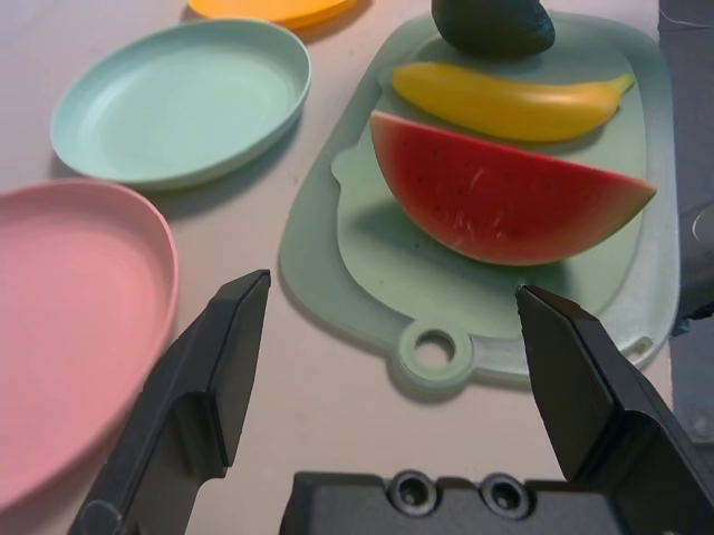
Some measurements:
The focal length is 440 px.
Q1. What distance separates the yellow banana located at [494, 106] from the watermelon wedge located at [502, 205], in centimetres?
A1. 10.7

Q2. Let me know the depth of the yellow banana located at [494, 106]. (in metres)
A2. 0.263

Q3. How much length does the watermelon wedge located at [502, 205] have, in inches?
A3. 4.1

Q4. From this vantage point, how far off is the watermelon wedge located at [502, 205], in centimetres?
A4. 18.6

